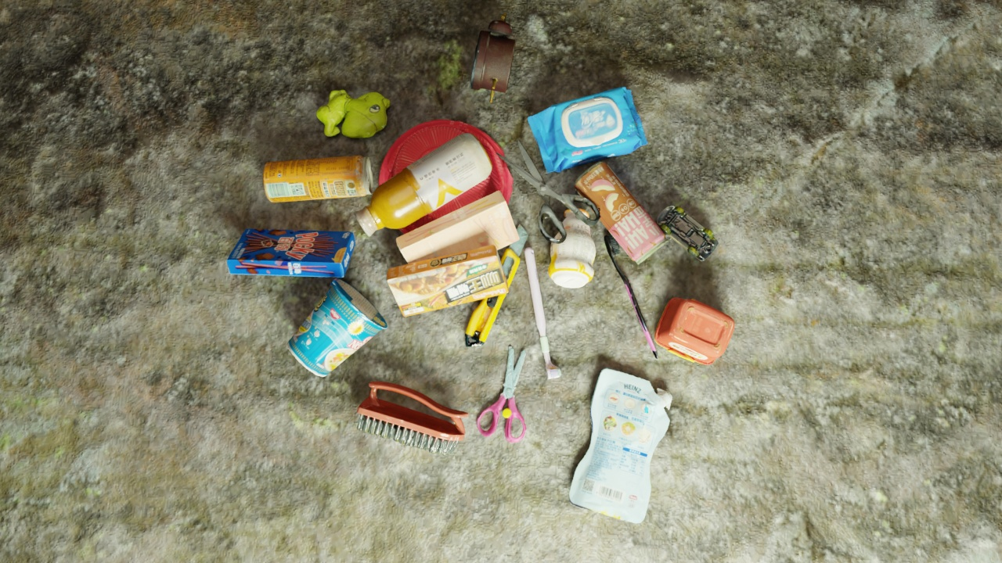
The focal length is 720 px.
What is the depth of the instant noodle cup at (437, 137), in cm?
101.7
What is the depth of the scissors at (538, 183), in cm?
99.4
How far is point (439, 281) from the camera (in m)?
0.970
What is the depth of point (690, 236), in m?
0.999
